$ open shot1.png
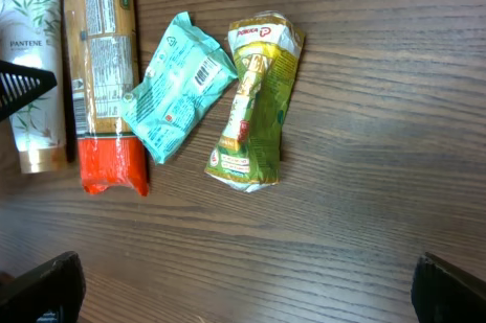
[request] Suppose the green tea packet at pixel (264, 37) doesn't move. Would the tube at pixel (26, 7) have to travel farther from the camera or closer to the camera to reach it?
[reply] Closer
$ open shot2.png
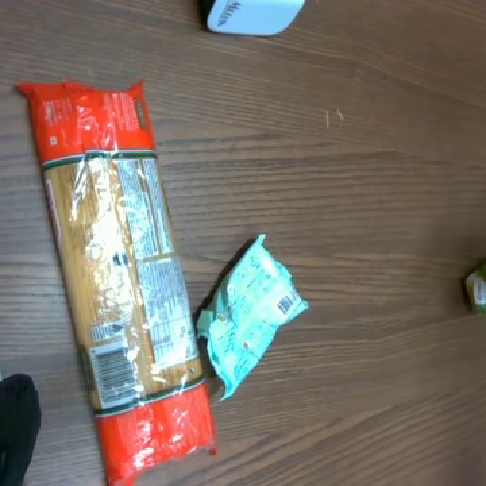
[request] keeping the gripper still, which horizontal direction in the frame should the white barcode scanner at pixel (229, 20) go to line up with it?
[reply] Right
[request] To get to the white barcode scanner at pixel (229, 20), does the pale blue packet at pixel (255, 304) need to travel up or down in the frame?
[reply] Up
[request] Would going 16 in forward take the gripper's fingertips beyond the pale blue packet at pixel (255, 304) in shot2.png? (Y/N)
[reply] Y
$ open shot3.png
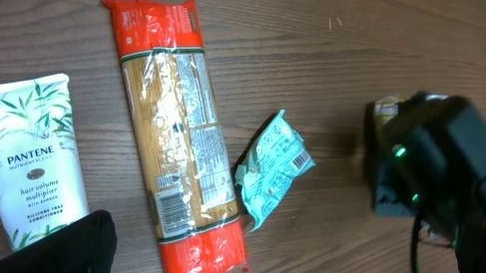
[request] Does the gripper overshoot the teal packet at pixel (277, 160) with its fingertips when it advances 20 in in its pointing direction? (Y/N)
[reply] Y
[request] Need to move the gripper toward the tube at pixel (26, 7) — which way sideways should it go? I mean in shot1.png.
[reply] Left
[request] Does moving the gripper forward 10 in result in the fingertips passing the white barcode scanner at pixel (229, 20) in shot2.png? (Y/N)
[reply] N
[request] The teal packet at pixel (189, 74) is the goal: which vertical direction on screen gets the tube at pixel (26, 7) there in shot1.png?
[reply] Down
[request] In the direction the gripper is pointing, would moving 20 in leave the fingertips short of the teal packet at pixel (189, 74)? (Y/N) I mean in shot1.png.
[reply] N
